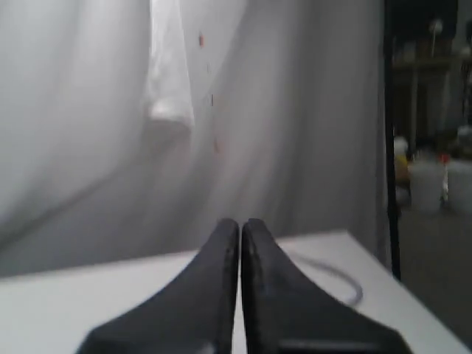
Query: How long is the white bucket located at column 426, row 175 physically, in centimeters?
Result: 41.8
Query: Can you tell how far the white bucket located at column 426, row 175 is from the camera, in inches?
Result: 107.8
